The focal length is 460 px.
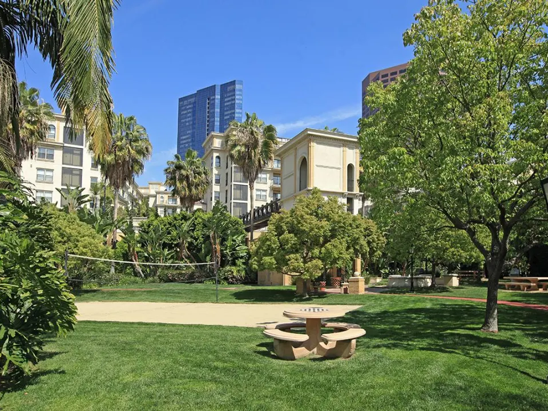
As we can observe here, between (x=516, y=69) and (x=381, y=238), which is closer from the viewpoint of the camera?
(x=516, y=69)

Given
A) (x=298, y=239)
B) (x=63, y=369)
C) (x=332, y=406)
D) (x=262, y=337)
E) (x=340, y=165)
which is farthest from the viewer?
(x=340, y=165)

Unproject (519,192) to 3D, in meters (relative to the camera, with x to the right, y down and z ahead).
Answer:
(5.31, -0.29, 9.88)

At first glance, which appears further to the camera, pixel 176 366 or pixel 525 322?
pixel 525 322

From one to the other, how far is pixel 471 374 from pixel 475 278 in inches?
1361

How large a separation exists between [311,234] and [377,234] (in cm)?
552

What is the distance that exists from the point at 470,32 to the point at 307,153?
26089mm

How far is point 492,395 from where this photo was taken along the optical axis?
6.05m

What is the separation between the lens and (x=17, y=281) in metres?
5.87

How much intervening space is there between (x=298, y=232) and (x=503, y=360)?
48.1 ft

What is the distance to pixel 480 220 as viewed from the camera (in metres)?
10.9

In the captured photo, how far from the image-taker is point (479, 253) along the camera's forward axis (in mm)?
26231

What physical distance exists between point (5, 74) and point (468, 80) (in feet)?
30.4

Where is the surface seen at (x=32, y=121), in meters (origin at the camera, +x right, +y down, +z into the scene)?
(-14.76, -5.14, 28.63)

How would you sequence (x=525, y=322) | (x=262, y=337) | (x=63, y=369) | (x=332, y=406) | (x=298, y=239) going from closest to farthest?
(x=332, y=406)
(x=63, y=369)
(x=262, y=337)
(x=525, y=322)
(x=298, y=239)

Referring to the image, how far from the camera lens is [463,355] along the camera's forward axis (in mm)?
8249

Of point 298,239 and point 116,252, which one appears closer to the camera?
point 298,239

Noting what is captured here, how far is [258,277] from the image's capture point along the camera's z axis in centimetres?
3442

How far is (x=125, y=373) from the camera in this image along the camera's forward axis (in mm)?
7203

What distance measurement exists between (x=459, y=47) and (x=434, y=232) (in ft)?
48.6

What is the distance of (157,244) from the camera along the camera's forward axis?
35.6 m

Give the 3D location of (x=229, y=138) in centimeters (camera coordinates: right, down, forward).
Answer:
(-366, -556, 3845)

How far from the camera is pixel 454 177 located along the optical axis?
9321 millimetres
